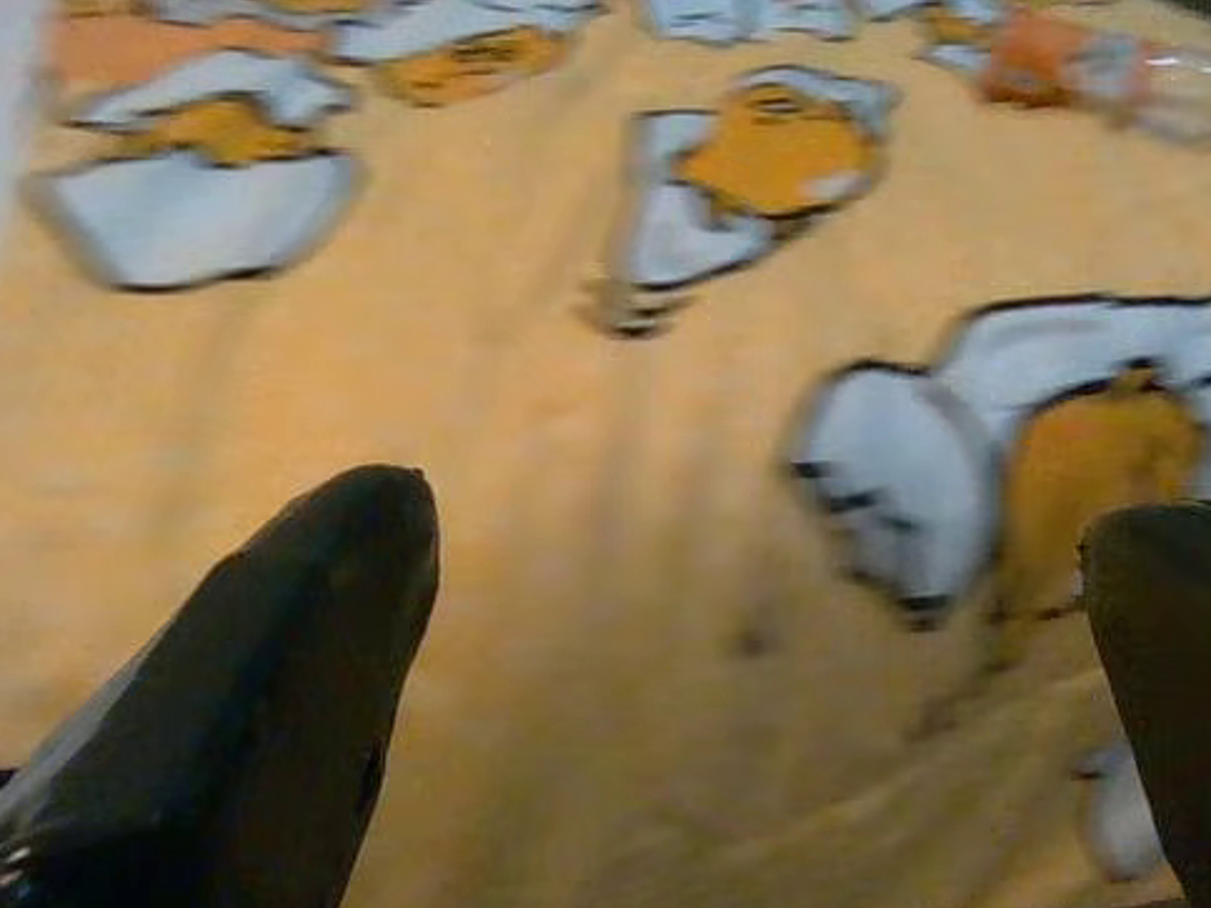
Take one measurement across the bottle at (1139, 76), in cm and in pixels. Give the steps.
Real size ≈ 5.0 cm
Opposite edges: (1130, 120), (1147, 40)
Apparent size = √((1147 - 1130)² + (120 - 40)²) = 82 px
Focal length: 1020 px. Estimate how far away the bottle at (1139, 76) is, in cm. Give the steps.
Depth = focal length · real size / apparent size = 1020 · 5.0 / 82 = 62.2 cm
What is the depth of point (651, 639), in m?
0.376
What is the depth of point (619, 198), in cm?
47.8
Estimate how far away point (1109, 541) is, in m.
0.101
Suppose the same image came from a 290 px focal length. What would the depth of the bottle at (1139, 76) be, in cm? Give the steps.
Depth = focal length · real size / apparent size = 290 · 5.0 / 82 = 17.7 cm
